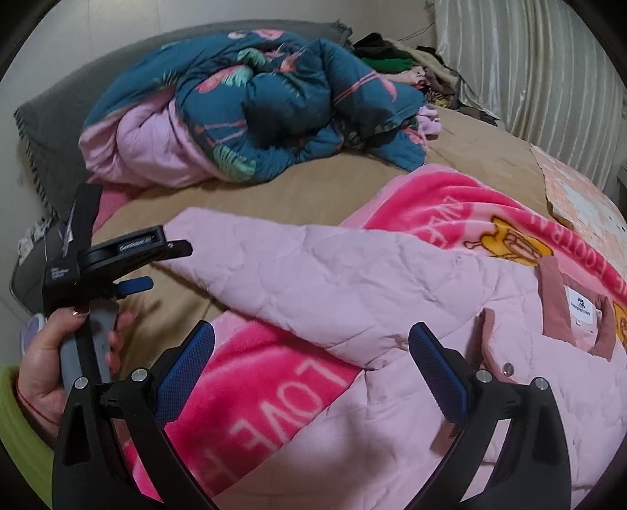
(1) Which is farther away in this picture, point (179, 291) or point (497, 159)?
Solution: point (497, 159)
(2) Tell me how far it is between point (182, 298) and point (428, 216). A rough figure will do. Don't use digits.
Solution: forty-two centimetres
(3) Camera-to-point (182, 298) range? A rough figure will do. Don't use digits.
Solution: thirty-two centimetres
(4) Between point (145, 363) and point (179, 124), which is further from where the shot was taken?
Solution: point (179, 124)
(5) depth from camera for point (394, 420)
A rough figure will do. Don't use digits.
Solution: sixteen centimetres
(6) What's the camera's distance to point (428, 216)? A rough figure will do. Don't use digits.
Solution: thirty-eight centimetres
(7) Give the 3D distance separating point (145, 363) and point (497, 159). A rough figure will do. Don't use digits.
Solution: one hundred seven centimetres
